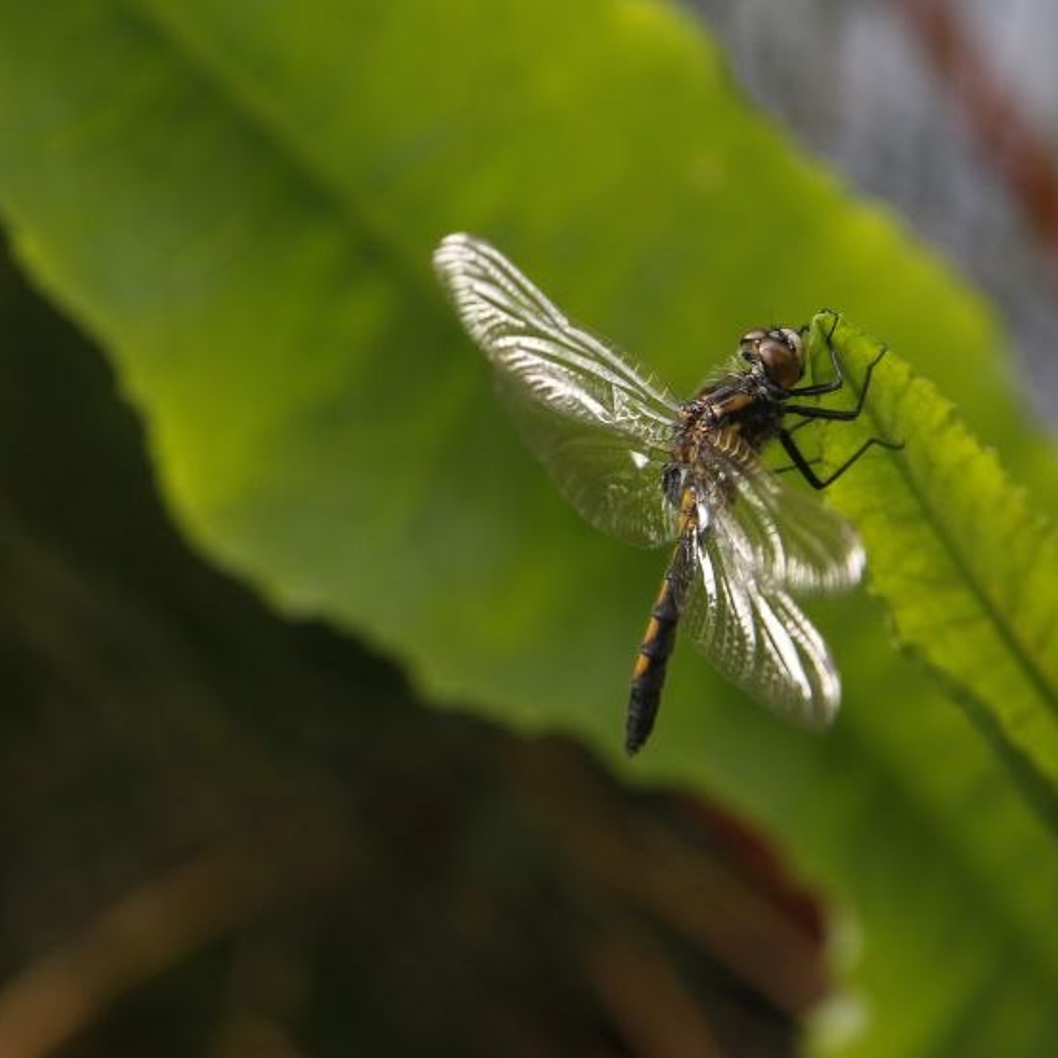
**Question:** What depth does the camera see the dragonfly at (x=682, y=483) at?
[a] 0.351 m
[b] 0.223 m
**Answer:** [b] 0.223 m

